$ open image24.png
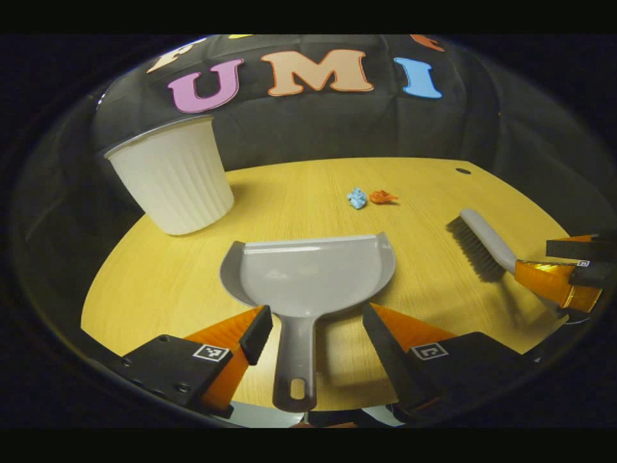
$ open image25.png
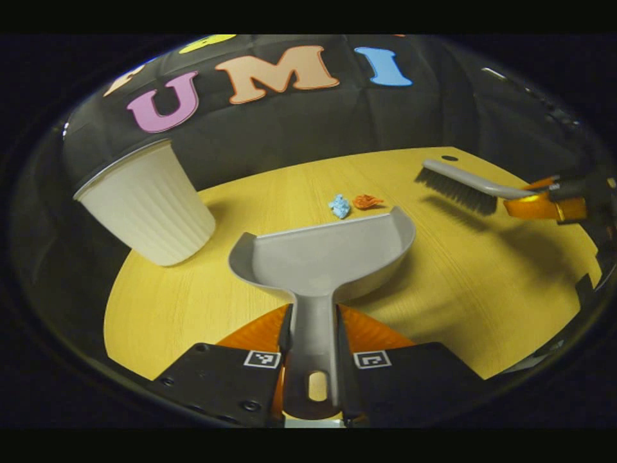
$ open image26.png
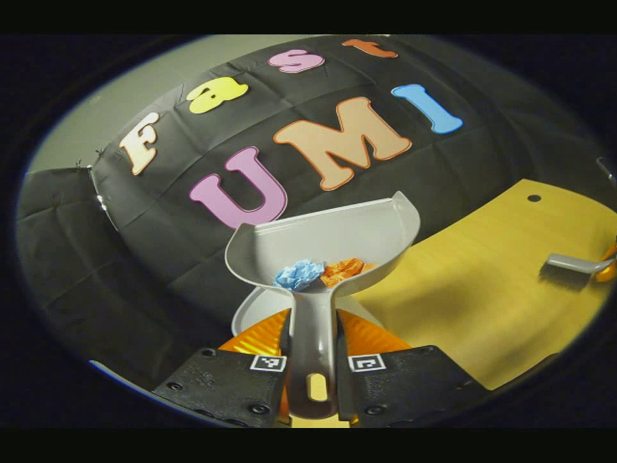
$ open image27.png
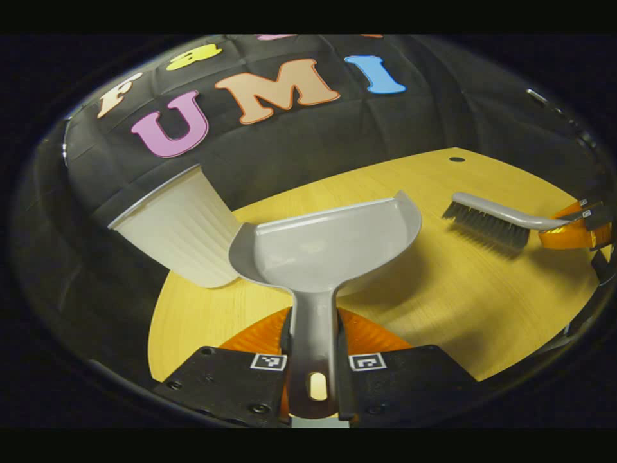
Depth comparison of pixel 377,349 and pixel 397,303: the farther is pixel 397,303.
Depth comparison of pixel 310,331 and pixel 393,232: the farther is pixel 393,232.
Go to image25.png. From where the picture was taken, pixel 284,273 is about 22.4 cm away.
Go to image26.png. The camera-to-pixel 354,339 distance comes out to 9.1 cm.
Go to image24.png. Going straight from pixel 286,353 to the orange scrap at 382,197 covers 33.6 cm.
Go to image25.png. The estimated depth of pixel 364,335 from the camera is 9.4 cm.
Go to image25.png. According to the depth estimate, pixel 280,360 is 6.8 cm from the camera.
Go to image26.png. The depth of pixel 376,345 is 8.3 cm.
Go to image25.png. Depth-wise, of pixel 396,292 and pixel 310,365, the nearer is pixel 310,365.
